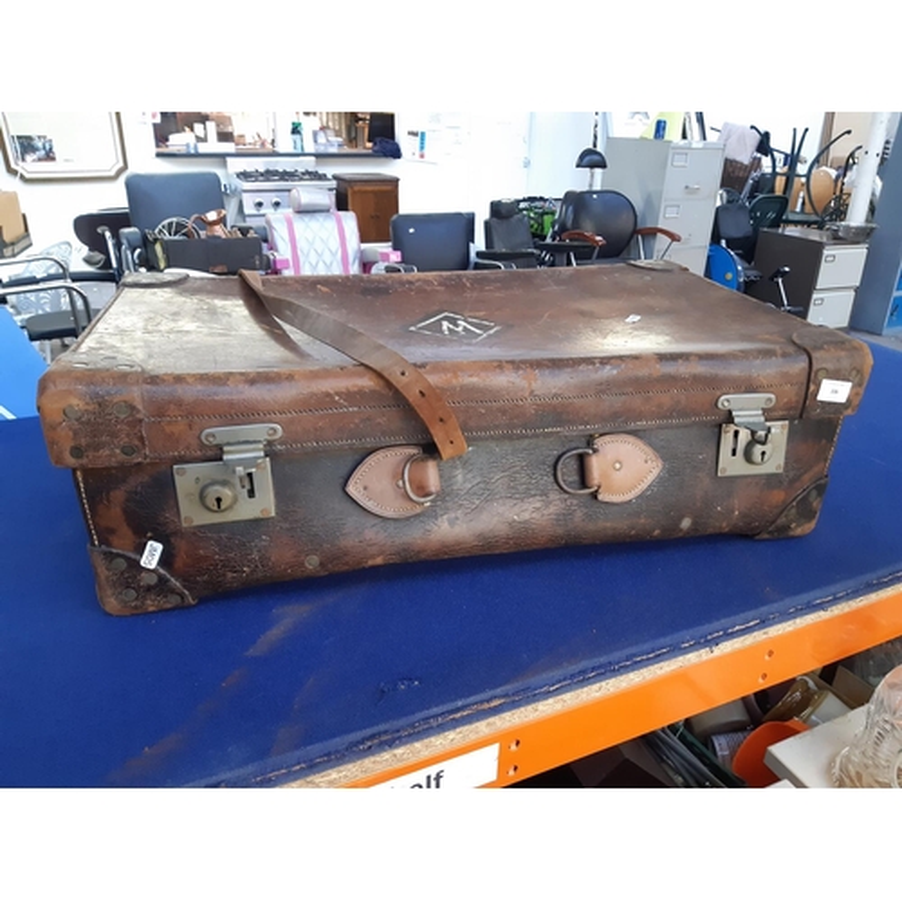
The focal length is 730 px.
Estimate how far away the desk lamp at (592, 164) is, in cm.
418.0
